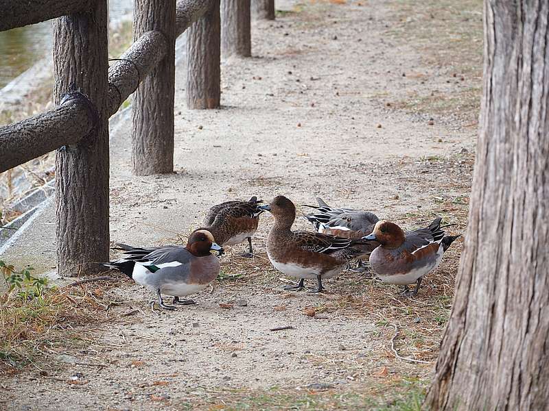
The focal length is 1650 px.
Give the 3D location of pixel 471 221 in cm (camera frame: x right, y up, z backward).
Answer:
(75, -6, -630)

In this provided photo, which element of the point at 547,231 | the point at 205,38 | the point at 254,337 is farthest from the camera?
the point at 205,38

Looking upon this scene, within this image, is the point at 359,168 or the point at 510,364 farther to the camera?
the point at 359,168

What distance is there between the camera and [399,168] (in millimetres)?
15891

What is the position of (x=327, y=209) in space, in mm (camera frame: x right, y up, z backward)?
(375, -27, -11664)

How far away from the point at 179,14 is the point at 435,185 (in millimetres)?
3246

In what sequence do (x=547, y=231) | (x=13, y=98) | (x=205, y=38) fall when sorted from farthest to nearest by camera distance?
(x=13, y=98), (x=205, y=38), (x=547, y=231)

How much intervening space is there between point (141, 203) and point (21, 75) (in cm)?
1385

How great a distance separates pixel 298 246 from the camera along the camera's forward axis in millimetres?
10180

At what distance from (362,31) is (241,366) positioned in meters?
21.3

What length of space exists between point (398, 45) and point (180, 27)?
11.5 metres

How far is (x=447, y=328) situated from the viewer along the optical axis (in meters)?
6.53

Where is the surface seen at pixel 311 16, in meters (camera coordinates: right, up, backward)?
(0.71, 3.67, -31.98)

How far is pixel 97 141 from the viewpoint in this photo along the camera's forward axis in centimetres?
1059

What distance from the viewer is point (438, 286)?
10.6m

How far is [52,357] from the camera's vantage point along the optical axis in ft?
27.8

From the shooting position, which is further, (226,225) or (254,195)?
(254,195)

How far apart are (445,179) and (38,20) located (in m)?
6.80

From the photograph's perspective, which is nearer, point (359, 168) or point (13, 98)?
point (359, 168)

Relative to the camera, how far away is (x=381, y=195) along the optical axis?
14.3 metres

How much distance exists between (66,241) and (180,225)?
7.67 feet

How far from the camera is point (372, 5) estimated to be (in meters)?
34.4

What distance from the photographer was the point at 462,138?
17.8m
